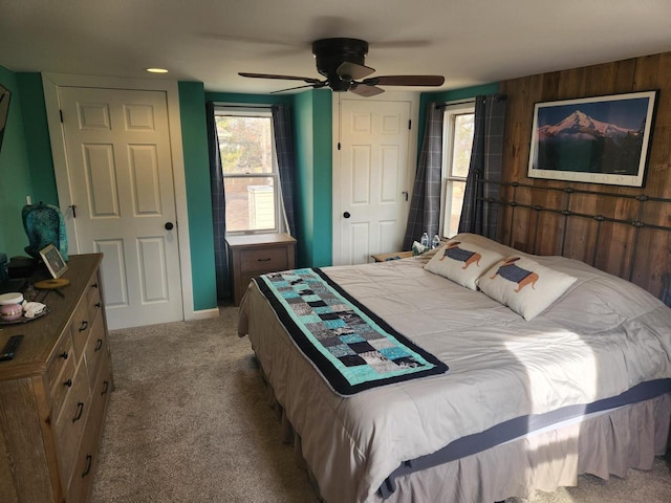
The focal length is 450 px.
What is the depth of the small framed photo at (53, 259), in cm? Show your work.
Endpoints: (45, 246), (62, 276)
True size ≈ 17.7 cm
Apparent size = sqrt((62 - 45)^2 + (276 - 246)^2) = 34 px
Distance from the camera = focal length * true size / apparent size = 450 * 17.7 / 34 = 234.3 cm
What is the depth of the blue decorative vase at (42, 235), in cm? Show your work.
Endpoints: (40, 202), (40, 258)
True size ≈ 30.7 cm
Apparent size = 258 - 202 = 56 px
Distance from the camera = focal length * true size / apparent size = 450 * 30.7 / 56 = 246.7 cm
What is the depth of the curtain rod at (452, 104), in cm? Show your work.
Endpoints: (435, 105), (475, 103)
True size ≈ 37.4 cm
Apparent size = sqrt((475 - 435)^2 + (105 - 103)^2) = 40 px
Distance from the camera = focal length * true size / apparent size = 450 * 37.4 / 40 = 420.8 cm
